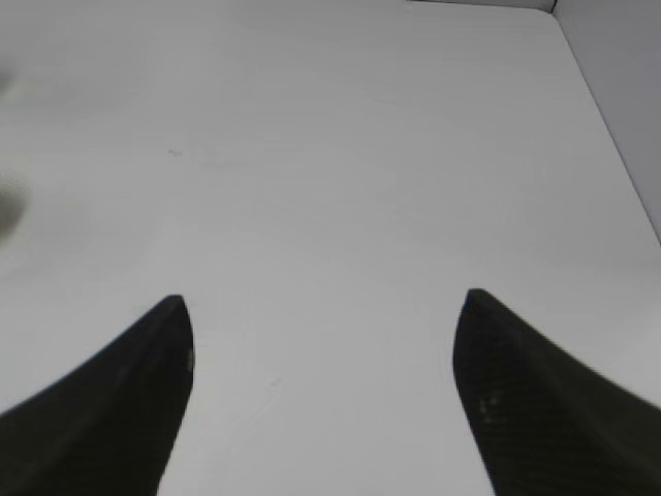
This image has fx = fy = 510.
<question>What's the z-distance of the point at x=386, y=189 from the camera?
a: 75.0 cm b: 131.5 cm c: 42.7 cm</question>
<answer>c: 42.7 cm</answer>
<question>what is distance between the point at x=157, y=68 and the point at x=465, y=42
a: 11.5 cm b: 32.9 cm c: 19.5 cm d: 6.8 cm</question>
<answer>b: 32.9 cm</answer>
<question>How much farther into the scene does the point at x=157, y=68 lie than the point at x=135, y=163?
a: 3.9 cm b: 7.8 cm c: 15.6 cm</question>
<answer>b: 7.8 cm</answer>
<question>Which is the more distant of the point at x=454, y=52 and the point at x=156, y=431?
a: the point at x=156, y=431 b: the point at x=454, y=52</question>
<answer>b: the point at x=454, y=52</answer>
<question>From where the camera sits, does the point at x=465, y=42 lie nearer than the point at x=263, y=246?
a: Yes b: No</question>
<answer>b: No</answer>
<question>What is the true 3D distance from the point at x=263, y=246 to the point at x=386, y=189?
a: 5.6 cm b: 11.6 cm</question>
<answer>b: 11.6 cm</answer>
